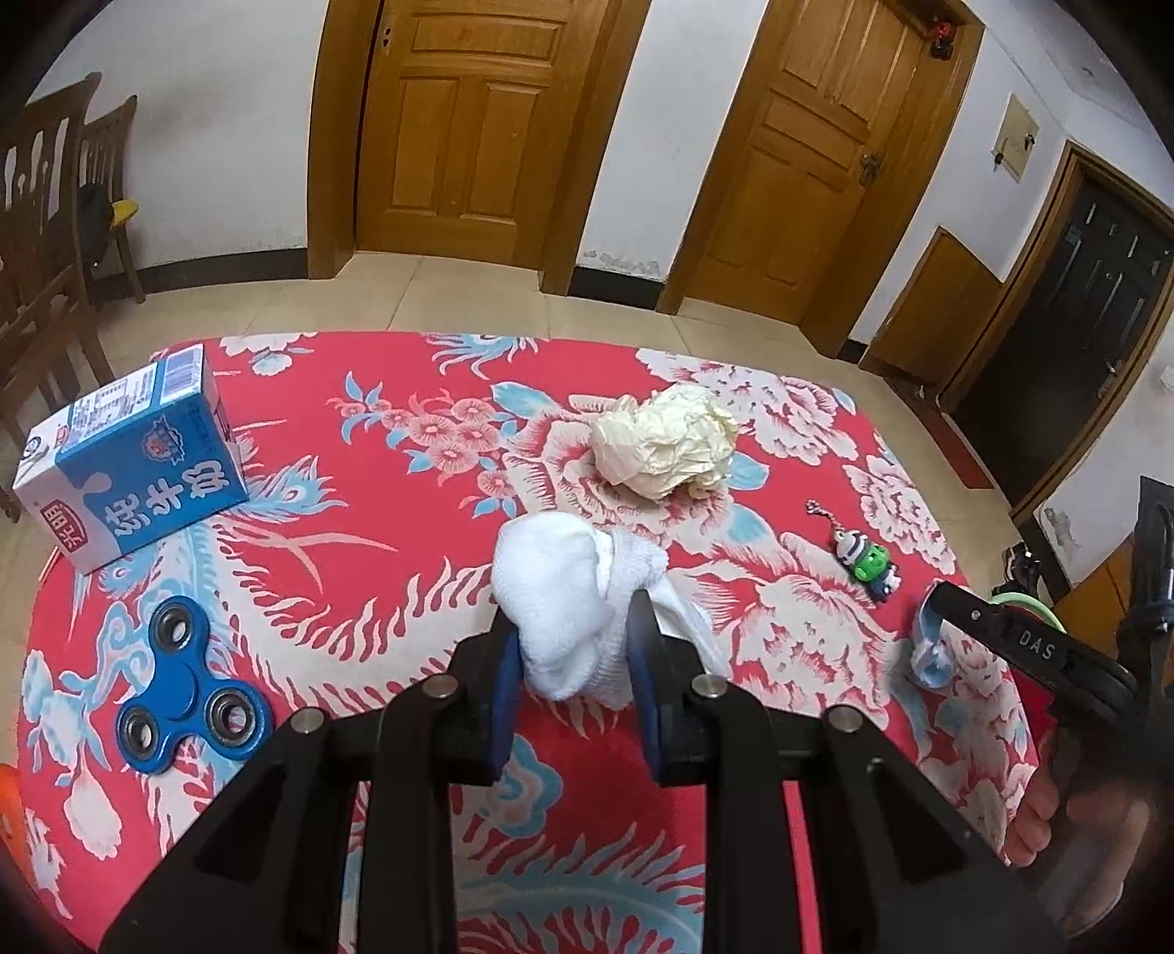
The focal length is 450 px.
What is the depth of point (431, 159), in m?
1.287
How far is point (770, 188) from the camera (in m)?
1.455
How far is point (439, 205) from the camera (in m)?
1.432
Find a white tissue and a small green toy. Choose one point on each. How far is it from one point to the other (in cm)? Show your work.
White tissue: at (666, 442), depth ≈ 18.8 cm
Small green toy: at (870, 564), depth ≈ 20.5 cm
Difference in the image plane ≈ 13.4 cm
Depth difference = 20.5 - 18.8 = 1.7 cm
Total distance = sqrt(difference in the image plane^2 + depth difference^2) = sqrt(13.4^2 + 1.7^2) = 13.5 cm
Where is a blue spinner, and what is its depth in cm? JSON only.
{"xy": [226, 713], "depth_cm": 10.1}
